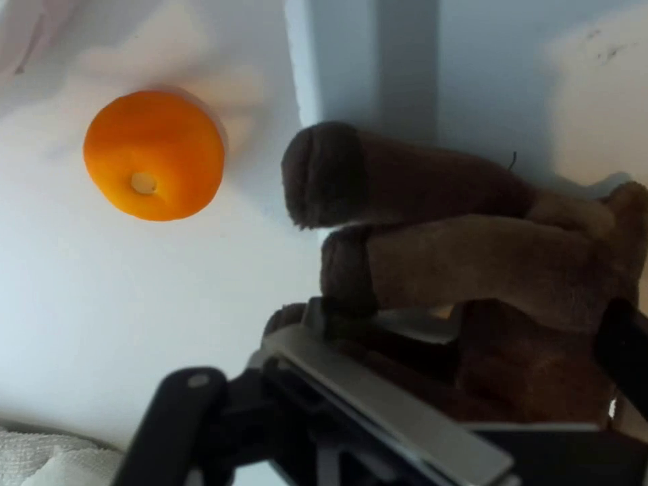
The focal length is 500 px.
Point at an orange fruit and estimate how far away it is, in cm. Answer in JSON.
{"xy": [153, 158], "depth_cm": 27.1}
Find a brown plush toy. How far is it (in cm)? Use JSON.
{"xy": [492, 262], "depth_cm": 13.6}
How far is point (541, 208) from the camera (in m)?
0.160
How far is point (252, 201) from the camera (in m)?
0.334
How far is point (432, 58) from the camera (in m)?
0.150
